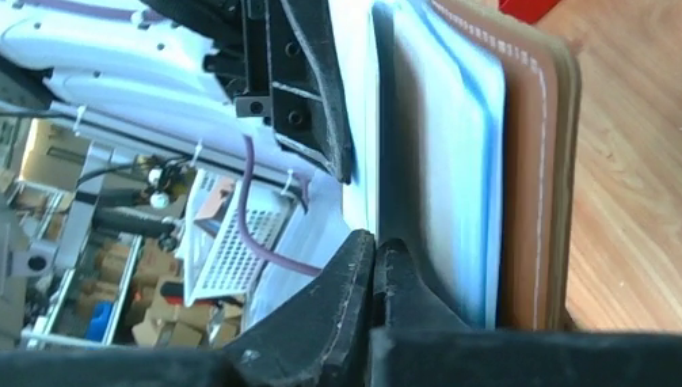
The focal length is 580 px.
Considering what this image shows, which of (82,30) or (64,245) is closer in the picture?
(82,30)

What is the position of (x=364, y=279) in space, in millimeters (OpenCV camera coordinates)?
(5, 16, 109)

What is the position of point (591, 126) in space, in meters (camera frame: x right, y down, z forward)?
(0.158, -0.042, 0.350)

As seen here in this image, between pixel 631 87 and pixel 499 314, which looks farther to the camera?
pixel 631 87

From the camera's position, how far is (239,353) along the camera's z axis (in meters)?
0.075

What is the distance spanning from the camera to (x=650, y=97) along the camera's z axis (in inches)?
12.26

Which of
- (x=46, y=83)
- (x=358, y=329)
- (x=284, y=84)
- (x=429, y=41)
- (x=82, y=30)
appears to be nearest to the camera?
(x=358, y=329)

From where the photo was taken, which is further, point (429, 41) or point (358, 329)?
point (429, 41)

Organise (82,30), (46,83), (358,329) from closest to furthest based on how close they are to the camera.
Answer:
1. (358,329)
2. (82,30)
3. (46,83)

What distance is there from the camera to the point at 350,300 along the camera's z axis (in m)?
0.098

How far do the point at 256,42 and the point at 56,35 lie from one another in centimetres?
22.7

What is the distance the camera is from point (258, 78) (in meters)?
0.273

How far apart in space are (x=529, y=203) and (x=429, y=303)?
0.078 ft

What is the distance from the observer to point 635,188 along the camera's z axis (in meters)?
0.303

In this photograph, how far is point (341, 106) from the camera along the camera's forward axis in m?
0.201

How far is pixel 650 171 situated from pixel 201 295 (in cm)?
83.5

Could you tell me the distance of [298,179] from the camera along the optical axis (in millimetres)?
923

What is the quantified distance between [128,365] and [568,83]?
0.248 feet

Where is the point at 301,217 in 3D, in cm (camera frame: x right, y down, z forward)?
(-5.8, 3.7, 91.2)

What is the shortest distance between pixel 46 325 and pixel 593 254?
4537 mm

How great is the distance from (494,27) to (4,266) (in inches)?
34.31

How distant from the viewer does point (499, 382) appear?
0.032 meters

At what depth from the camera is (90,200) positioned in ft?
2.874
